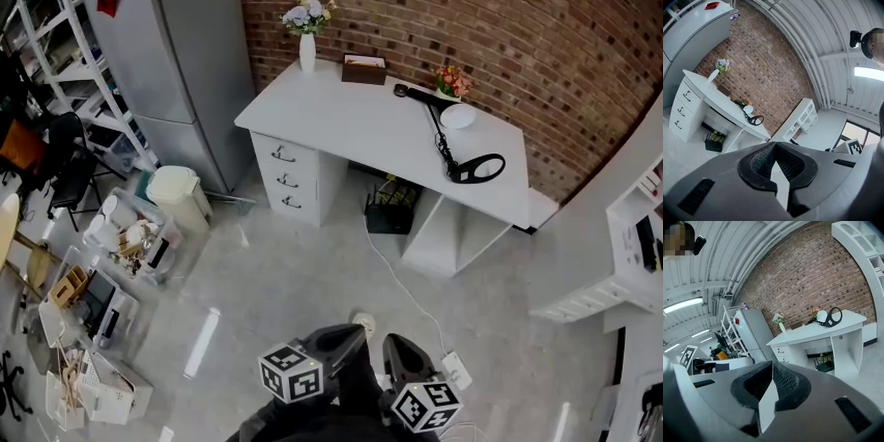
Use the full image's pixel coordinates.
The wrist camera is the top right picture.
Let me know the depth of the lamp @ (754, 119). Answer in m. ~0.686 meters
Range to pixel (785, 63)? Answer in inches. ~48.1 inches
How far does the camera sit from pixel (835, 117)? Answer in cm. ~182.0 centimeters
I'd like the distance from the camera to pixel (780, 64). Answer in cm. ~117.8 centimeters
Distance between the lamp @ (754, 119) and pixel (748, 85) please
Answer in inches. ~26.9 inches
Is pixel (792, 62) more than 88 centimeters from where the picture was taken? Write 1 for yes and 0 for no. 1
